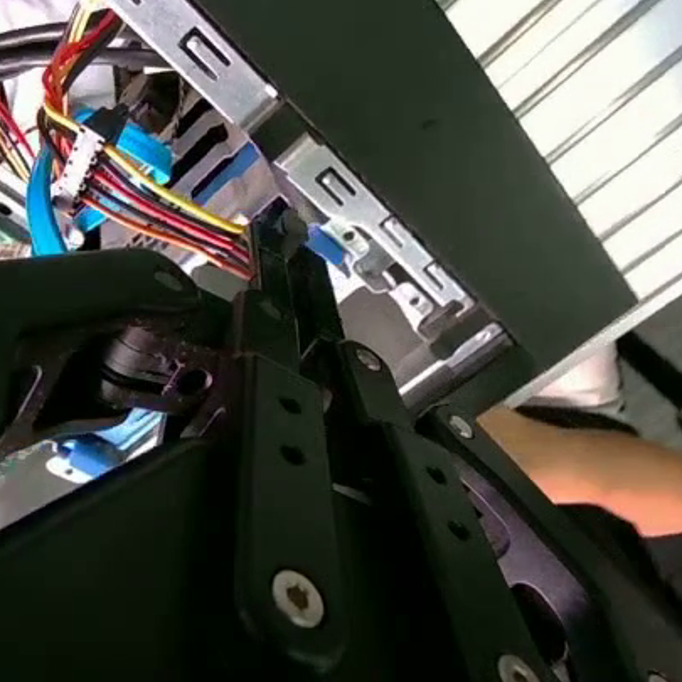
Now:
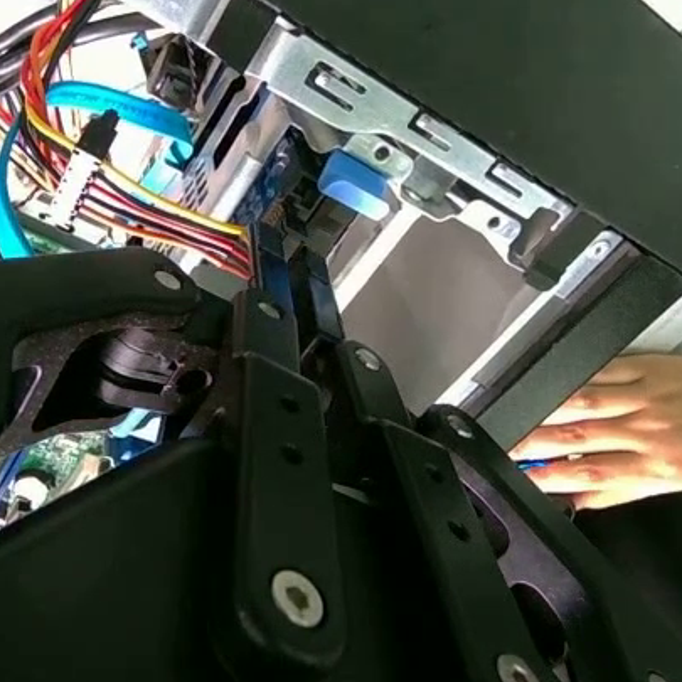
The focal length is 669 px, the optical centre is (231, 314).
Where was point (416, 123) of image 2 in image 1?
[385, 224]
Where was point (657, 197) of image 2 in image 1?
[533, 307]
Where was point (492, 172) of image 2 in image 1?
[427, 268]
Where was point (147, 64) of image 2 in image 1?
[118, 80]
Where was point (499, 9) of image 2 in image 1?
[464, 160]
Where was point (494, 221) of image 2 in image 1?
[414, 300]
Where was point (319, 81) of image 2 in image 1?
[325, 180]
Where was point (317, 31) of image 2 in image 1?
[337, 147]
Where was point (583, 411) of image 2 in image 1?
hidden
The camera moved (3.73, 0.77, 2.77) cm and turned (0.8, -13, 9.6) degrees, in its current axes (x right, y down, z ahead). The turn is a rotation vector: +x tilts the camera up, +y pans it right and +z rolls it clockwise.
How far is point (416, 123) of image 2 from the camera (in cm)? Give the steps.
In image 1: (385, 224)
Lens distortion: small
Without the rotation = (385, 224) rotated by (-0.8, 13, -9.6) degrees = (537, 187)
Shift in x = 537 - 416 = 121 px
Pixels from centre = 537 - 231 = 306 px
Depth = (focal length × move right - pixels from centre × move ahead) / shift = (669 × 3.73 - 306 × 2.77) / 121 = (2495.37 - 847.62) / 121 = 1647.75 / 121 = 13.6 cm
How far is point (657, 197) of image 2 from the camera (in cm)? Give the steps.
In image 1: (533, 307)
Lens distortion: small
Without the rotation = (533, 307) rotated by (-0.8, 13, -9.6) degrees = (734, 245)
Shift in x = 734 - 657 = 77 px
Pixels from centre = 734 - 231 = 503 px
Depth = (focal length × move right - pixels from centre × move ahead) / shift = (669 × 3.73 - 503 × 2.77) / 77 = (2495.37 - 1393.31) / 77 = 1102.06 / 77 = 14.3 cm
